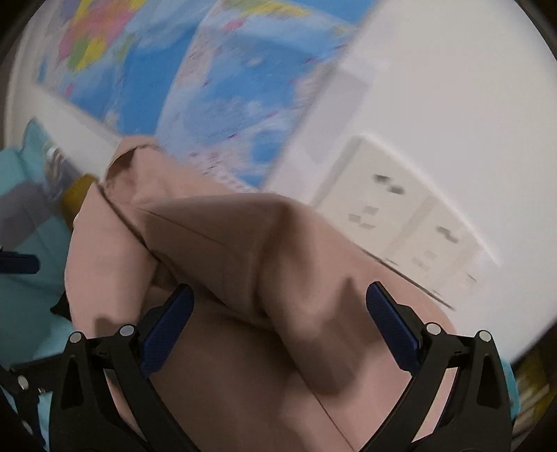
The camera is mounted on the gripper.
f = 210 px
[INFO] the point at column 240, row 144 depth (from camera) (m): 0.175
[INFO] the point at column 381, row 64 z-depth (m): 0.119
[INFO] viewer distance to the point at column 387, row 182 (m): 0.156
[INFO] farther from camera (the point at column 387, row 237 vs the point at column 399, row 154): point at column 387, row 237
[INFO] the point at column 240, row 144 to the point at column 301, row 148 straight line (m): 0.054
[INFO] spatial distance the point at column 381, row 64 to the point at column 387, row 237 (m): 0.149
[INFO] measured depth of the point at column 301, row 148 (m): 0.165
